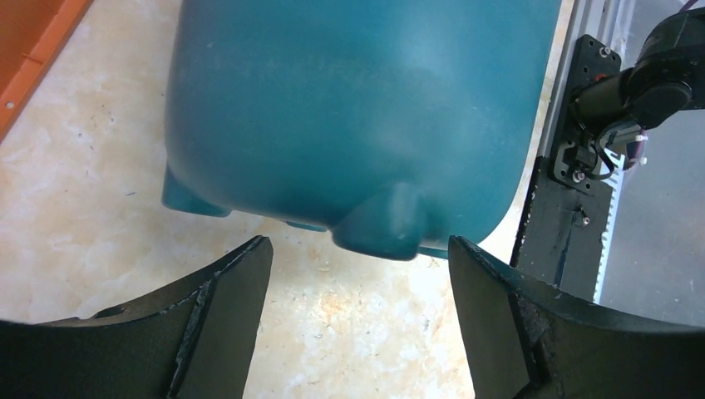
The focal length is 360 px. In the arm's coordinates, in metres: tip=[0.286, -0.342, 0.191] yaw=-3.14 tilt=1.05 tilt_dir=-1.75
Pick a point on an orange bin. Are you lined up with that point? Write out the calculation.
Orange bin: at (37, 21)
Spot straight below the gripper: (358, 246)
Offset right in the image ≈ -0.197 m
Offset up in the image ≈ 0.162 m
Image right, in the arm's axes = (cos(yaw), sin(yaw)) = (cos(-3.14), sin(-3.14)) = (-1.000, -0.002)
Image up, in the arm's axes = (-sin(yaw), cos(yaw)) = (0.002, -1.000)
Move = offset right * image right + offset up * image up = -0.197 * (-1.000, -0.002) + 0.162 * (0.002, -1.000) = (0.197, -0.162) m
Goal = tip + move = (0.286, -0.342) + (0.197, -0.162) = (0.483, -0.504) m
Distance to move = sqrt(0.197^2 + (-0.162)^2) = 0.255 m
Lined up (within 0.02 m)? 0.255 >= 0.02, so no
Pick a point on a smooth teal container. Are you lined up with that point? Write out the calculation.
Smooth teal container: at (351, 105)
Spot straight below the gripper: (358, 246)
Offset right in the image ≈ -0.013 m
Offset up in the image ≈ 0.048 m
Image right, in the arm's axes = (cos(yaw), sin(yaw)) = (cos(-3.14), sin(-3.14)) = (-1.000, -0.002)
Image up, in the arm's axes = (-sin(yaw), cos(yaw)) = (0.002, -1.000)
Move = offset right * image right + offset up * image up = -0.013 * (-1.000, -0.002) + 0.048 * (0.002, -1.000) = (0.013, -0.048) m
Goal = tip + move = (0.286, -0.342) + (0.013, -0.048) = (0.299, -0.390) m
Distance to move = sqrt(0.013^2 + (-0.048)^2) = 0.050 m
Lined up (within 0.02 m)? 0.050 >= 0.02, so no
